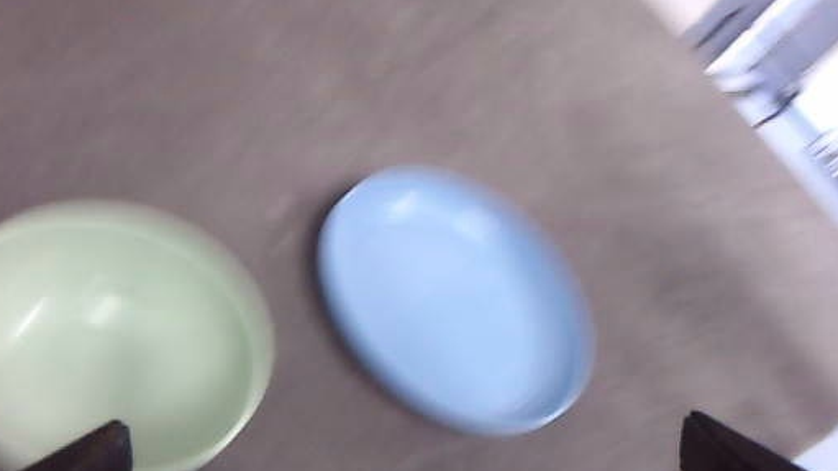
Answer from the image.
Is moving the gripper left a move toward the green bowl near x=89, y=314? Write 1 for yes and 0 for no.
1
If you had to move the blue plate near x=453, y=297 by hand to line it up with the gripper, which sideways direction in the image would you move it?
left
